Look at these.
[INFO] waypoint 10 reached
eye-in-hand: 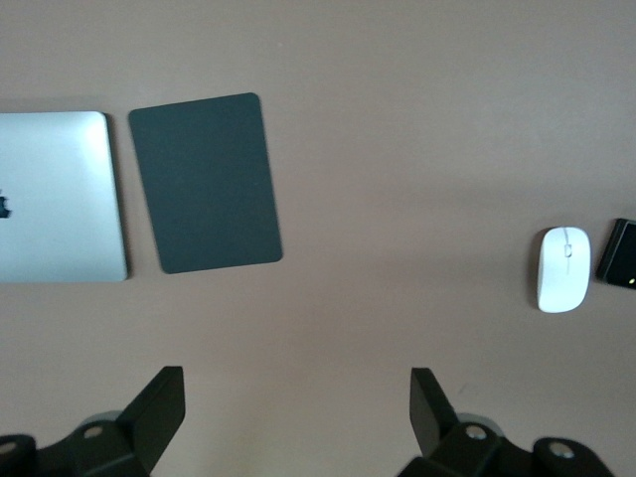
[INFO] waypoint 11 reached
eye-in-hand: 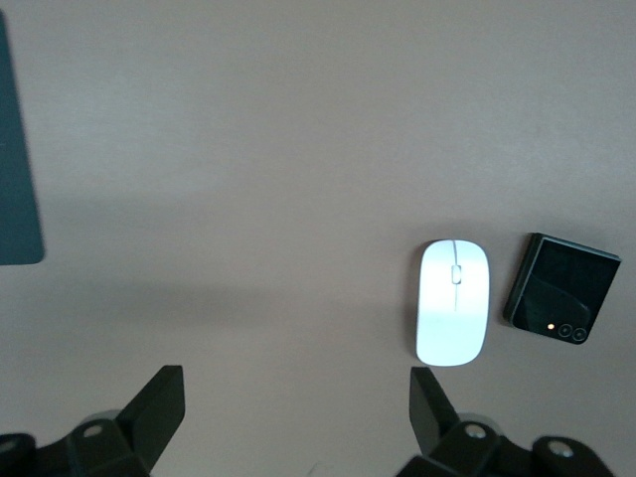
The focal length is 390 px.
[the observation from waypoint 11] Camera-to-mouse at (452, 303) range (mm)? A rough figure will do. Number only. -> 315
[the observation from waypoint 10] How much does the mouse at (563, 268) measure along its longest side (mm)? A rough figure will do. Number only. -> 112
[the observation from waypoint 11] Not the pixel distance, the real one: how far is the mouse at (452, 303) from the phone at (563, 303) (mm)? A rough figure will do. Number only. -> 101
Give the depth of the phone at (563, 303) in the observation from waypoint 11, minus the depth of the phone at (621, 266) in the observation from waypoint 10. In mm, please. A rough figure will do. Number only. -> -154
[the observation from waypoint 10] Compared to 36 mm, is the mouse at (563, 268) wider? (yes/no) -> Yes
